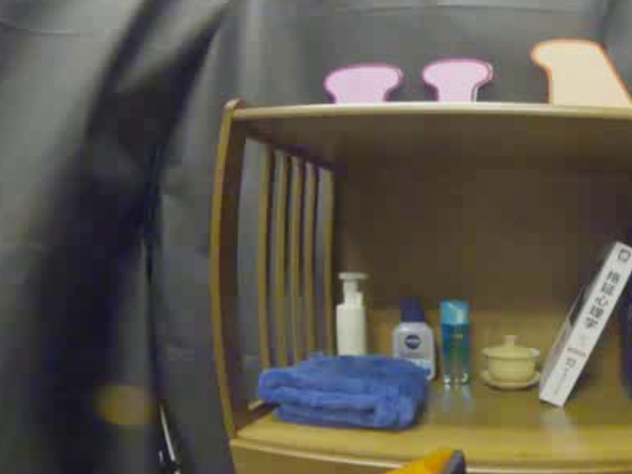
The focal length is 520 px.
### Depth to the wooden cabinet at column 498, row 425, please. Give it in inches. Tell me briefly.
Estimated at 21.4 inches.

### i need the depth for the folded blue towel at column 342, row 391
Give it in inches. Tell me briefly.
Approximately 22.5 inches.

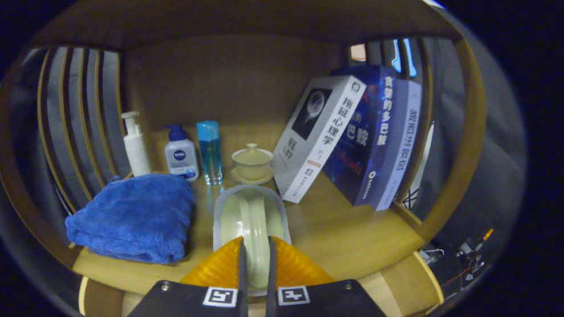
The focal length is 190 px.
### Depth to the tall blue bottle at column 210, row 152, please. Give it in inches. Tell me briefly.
Estimated at 12.8 inches.

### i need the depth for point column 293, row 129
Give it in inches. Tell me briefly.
Approximately 14.9 inches.

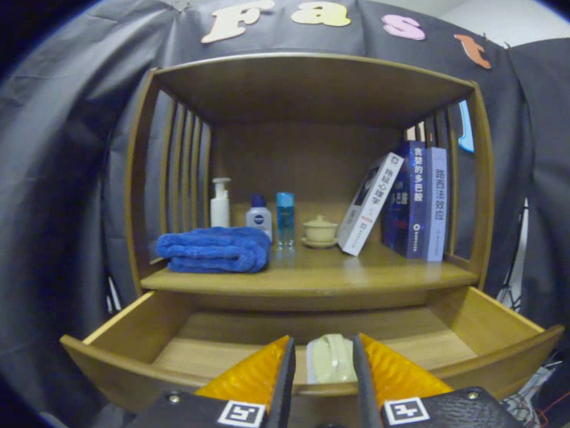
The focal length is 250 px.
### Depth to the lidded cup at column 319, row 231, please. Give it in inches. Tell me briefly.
Estimated at 21.8 inches.

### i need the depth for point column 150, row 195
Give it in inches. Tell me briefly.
Approximately 28.8 inches.

